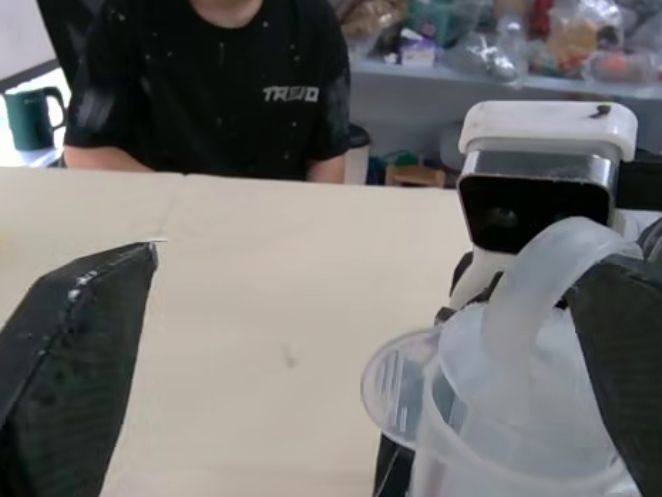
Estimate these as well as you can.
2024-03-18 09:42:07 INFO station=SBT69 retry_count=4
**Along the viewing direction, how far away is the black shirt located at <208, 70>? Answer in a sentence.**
The black shirt located at <208, 70> appears at a camera distance of 0.863 metres.

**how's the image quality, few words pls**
Soft and slightly blurry, bright indoor light

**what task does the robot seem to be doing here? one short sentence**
It seems to be handling a clear plastic container with a lid and handle over a table.

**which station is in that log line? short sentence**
The station in the log line is SBT69.

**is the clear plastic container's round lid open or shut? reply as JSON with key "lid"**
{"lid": "open"}

